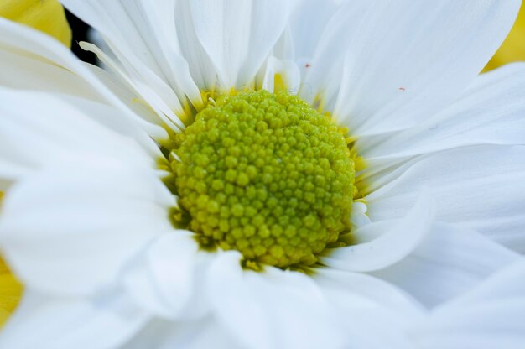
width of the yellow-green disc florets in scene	1.8 cm
